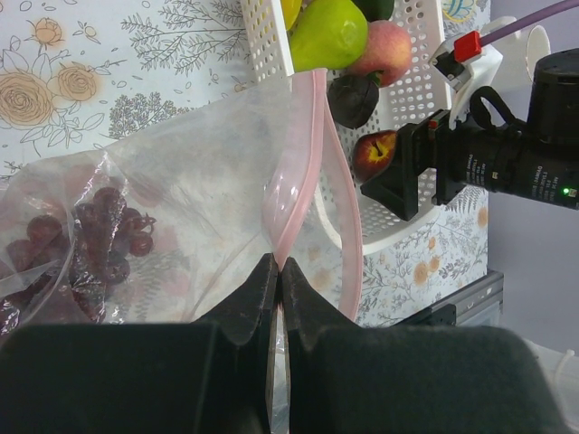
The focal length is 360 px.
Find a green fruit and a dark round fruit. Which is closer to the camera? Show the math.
Green fruit: pixel (328, 40), depth ≈ 35.0 cm
Dark round fruit: pixel (141, 241), depth ≈ 31.2 cm
Compare the depths: 31.2 < 35.0
Closer to the camera: dark round fruit
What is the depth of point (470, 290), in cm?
69.2
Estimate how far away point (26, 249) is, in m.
0.246
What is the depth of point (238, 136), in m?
0.358
